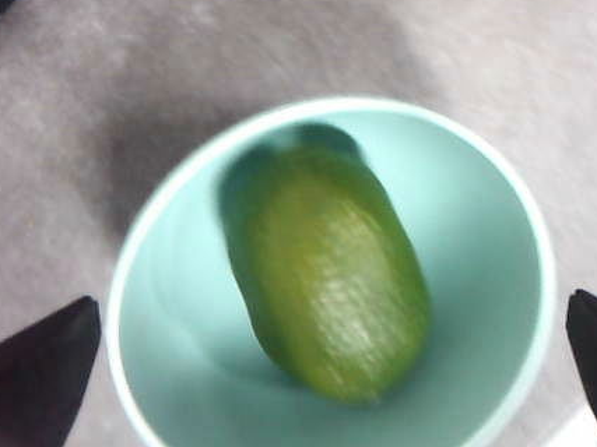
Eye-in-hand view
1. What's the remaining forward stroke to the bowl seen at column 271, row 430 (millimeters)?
49mm
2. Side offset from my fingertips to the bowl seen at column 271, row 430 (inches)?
left 0.8in
